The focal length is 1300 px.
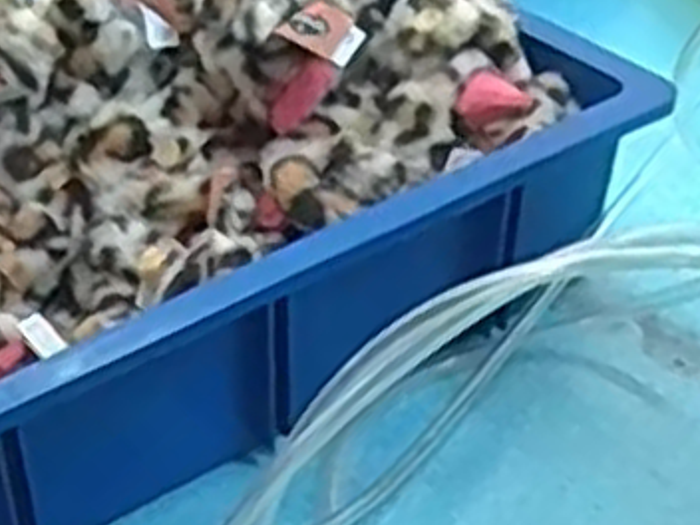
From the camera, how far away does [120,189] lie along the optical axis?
2.110 ft

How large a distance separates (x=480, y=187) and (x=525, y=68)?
93 mm

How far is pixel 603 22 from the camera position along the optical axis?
96.1 cm

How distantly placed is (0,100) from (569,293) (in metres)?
0.30

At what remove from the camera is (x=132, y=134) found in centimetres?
65.9

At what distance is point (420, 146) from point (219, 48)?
0.12 m

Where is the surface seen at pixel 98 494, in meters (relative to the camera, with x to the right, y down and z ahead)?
(-0.109, 0.102, 0.557)

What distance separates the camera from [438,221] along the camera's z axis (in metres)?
0.57

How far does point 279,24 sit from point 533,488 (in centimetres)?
24.5

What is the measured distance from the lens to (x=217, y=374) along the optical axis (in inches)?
22.02

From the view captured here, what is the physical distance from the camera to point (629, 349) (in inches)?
26.07

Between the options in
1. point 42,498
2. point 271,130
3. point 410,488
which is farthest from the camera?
point 271,130

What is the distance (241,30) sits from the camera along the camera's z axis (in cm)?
63.4

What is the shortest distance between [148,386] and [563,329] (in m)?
0.22

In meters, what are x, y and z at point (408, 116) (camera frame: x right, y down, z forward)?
(0.026, -0.068, 0.620)

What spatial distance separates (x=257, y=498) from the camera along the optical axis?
17.93 inches

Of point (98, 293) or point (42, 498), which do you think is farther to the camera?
point (98, 293)

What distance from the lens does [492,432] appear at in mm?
617

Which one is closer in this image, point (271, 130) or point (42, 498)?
point (42, 498)

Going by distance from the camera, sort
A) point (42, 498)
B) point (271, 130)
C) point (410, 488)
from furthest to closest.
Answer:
point (271, 130)
point (410, 488)
point (42, 498)

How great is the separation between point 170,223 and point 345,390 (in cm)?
20.0

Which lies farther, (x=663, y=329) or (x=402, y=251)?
(x=663, y=329)

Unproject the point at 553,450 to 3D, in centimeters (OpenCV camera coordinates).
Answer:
(9.0, 8.5, 61.3)
